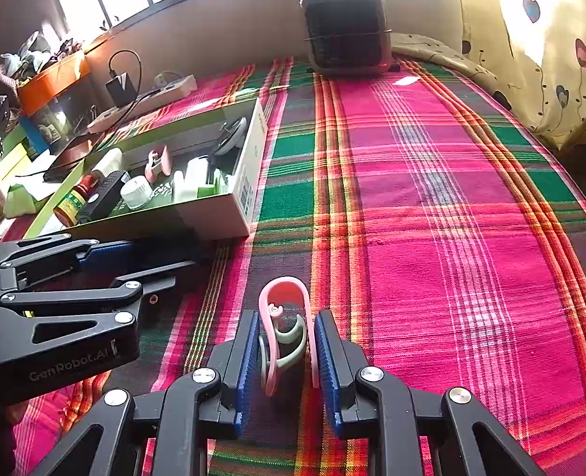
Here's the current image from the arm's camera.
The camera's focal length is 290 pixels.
> Can you tell how far the pink clip @ x=286, y=293 is from the camera? In centimeters, please. No need to be exact. Number only.
12
> The spot at pixel x=363, y=450 is how far from the pink clip @ x=286, y=293? In centimeters, please. No need to be exact. Number only.
8
> Ranking the spot at pixel x=283, y=155 and the spot at pixel x=195, y=36 by distance from the camera, which comes out farther?
spot at pixel x=195, y=36
> Camera distance of the spot at pixel x=447, y=53? In centimeters, please. No need to be exact. Number only.
38
> I'd like the distance from the camera to the spot at pixel x=324, y=23. In centimeters, please. No need to be exact. Number only.
31
> which is nearer, the spot at pixel x=365, y=272 or the spot at pixel x=471, y=358
spot at pixel x=471, y=358
> How far from the camera would you say the spot at pixel x=363, y=450 is? In centimeters, please. No need to be exact. Number only.
9
